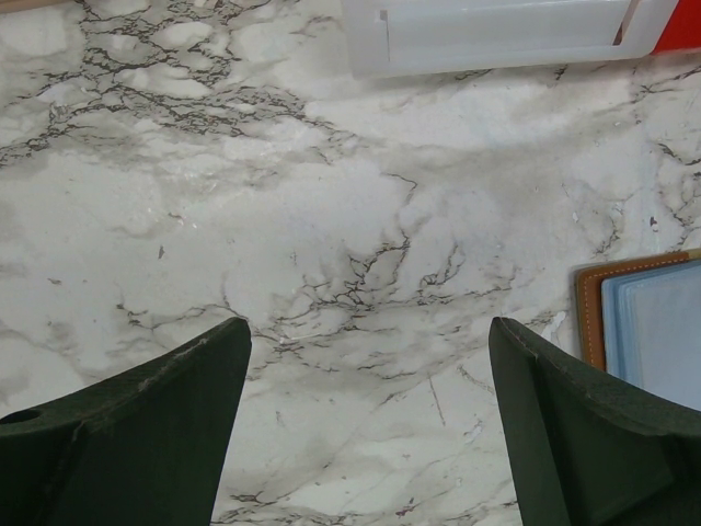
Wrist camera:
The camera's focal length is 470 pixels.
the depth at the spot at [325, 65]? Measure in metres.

Roughly 0.22 metres

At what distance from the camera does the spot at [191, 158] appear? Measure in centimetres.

Roughly 23 centimetres

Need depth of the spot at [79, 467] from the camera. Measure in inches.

Roughly 3 inches

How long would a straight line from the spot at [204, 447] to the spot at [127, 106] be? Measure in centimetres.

Roughly 17 centimetres

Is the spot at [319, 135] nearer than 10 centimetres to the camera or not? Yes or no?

No

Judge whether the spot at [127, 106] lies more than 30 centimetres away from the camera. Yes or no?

No

